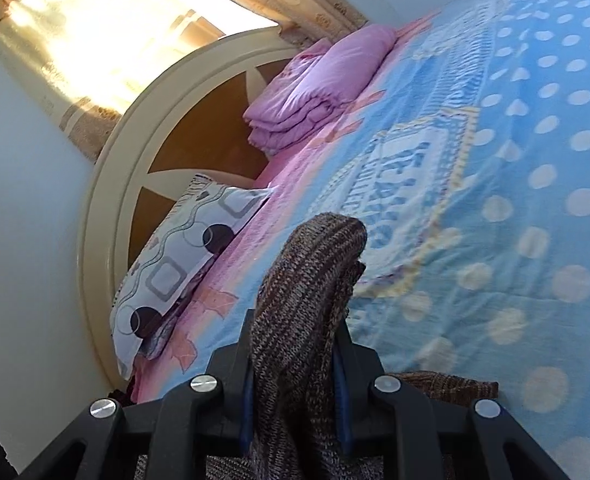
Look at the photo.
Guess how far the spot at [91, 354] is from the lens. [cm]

95.6 cm

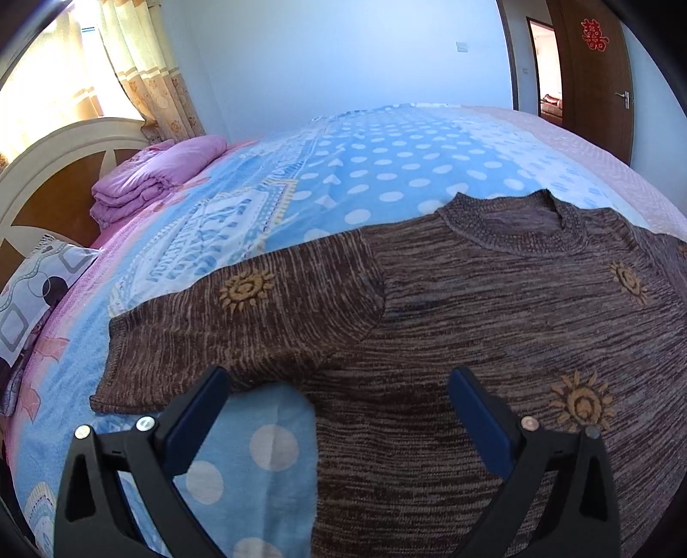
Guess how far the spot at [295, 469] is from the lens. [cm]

11.9 cm

